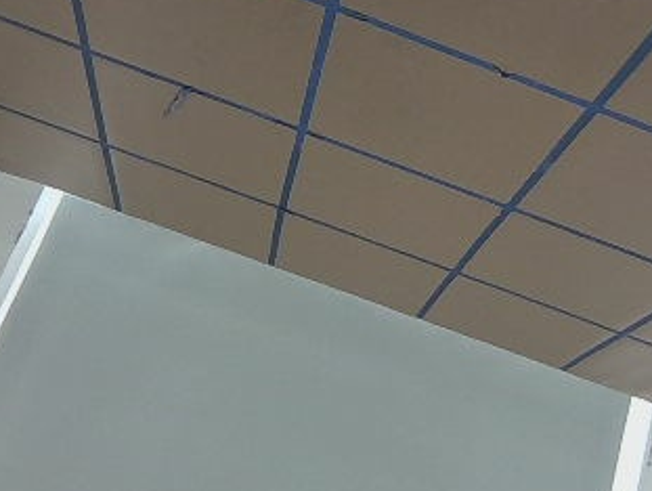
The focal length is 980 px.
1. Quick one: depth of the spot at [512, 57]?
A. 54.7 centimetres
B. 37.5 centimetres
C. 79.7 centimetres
C.
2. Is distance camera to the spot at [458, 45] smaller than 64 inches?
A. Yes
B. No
A.
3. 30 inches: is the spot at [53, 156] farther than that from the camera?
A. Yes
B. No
A.
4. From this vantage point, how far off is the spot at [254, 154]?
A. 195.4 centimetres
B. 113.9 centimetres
B.
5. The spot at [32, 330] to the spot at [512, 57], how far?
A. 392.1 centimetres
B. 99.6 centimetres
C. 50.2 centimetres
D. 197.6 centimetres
D.
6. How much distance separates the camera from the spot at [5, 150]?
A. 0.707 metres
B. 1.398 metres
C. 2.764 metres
B.
